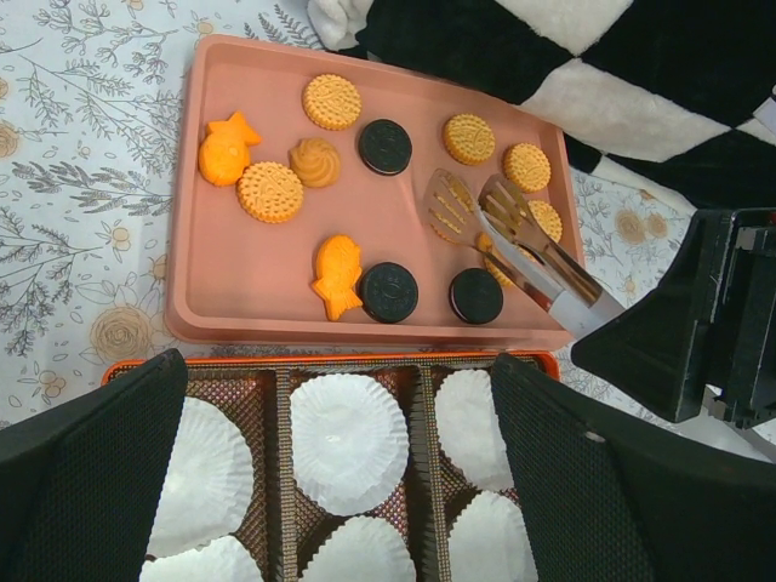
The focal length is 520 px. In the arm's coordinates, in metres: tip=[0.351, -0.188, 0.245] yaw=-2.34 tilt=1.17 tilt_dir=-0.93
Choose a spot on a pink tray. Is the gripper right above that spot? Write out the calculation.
Pink tray: at (244, 300)
Where the gripper would land: (230, 408)
Error right in the picture: about 0.004 m
Error up in the picture: about 0.075 m
Picture right, in the arm's axes = (cos(yaw), sin(yaw)) = (cos(-2.34), sin(-2.34)) = (-0.696, -0.718)
Picture up, in the arm's axes = (-sin(yaw), cos(yaw)) = (0.718, -0.696)
Move = error right * picture right + error up * picture up = 0.004 * (-0.696, -0.718) + 0.075 * (0.718, -0.696) = (0.051, -0.055) m
Target = tip + move = (0.351, -0.188) + (0.051, -0.055) = (0.402, -0.243) m
Length of the move = sqrt(0.051^2 + (-0.055)^2) = 0.075 m
Lined up (within 0.02 m)? 0.075 >= 0.02, so no
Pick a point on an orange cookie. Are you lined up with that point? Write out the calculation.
Orange cookie: at (468, 136)
Where the gripper would land: (230, 408)
Error right in the picture: about 0.189 m
Error up in the picture: about 0.236 m
Picture right, in the arm's axes = (cos(yaw), sin(yaw)) = (cos(-2.34), sin(-2.34)) = (-0.696, -0.718)
Picture up, in the arm's axes = (-sin(yaw), cos(yaw)) = (0.718, -0.696)
Move = error right * picture right + error up * picture up = 0.189 * (-0.696, -0.718) + 0.236 * (0.718, -0.696) = (0.038, -0.300) m
Target = tip + move = (0.351, -0.188) + (0.038, -0.300) = (0.389, -0.488) m
Length of the move = sqrt(0.038^2 + (-0.300)^2) = 0.302 m
Lined up (within 0.02 m)? 0.302 >= 0.02, so no
